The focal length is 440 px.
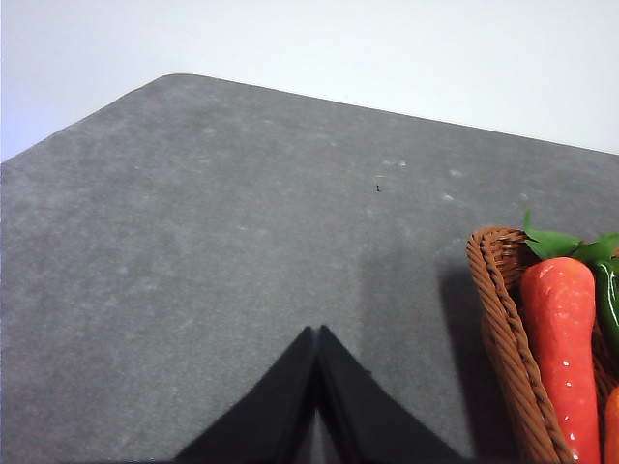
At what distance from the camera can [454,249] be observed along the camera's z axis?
0.41 m

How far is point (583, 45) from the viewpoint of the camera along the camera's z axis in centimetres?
64.8

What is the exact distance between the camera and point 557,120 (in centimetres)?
70.9

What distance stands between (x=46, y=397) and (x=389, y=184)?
1.242 ft

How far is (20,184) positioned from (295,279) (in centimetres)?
25.8

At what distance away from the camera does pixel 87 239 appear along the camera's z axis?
1.102 feet

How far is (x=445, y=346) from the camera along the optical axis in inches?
11.84

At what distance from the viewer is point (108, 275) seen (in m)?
0.31

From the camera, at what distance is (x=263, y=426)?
7.6 cm

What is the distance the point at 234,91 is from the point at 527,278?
1.868 feet

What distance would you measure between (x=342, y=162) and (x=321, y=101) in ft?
0.80

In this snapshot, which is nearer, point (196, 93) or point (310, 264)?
point (310, 264)

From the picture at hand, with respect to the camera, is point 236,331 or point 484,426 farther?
point 236,331

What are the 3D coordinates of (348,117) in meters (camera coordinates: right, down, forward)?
(0.042, -0.178, 0.684)

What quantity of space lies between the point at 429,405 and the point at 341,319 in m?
0.08

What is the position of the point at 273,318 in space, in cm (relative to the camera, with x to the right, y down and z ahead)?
(-3.3, 5.9, 29.7)

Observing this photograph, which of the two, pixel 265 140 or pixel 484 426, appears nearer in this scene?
pixel 484 426

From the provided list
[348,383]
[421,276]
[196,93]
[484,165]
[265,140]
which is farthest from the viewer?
[196,93]

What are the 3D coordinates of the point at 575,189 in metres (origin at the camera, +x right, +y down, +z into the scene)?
(0.327, -0.053, 0.570)

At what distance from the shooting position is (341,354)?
0.11 metres

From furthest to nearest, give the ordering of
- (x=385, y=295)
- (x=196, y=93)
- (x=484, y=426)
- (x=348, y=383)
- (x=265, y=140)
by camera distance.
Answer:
(x=196, y=93)
(x=265, y=140)
(x=385, y=295)
(x=484, y=426)
(x=348, y=383)

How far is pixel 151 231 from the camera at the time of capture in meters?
0.36

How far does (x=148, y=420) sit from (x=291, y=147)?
382 millimetres
